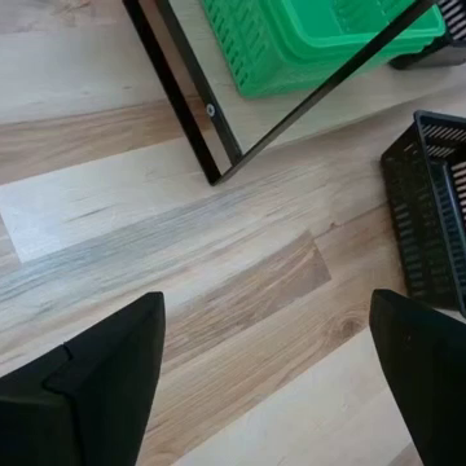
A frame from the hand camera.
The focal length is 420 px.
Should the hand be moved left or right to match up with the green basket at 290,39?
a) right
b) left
a
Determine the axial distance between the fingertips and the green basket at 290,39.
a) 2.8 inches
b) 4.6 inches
b
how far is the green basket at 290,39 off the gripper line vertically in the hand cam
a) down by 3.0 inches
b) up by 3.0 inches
b
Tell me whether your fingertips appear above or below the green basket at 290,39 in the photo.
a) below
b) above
a
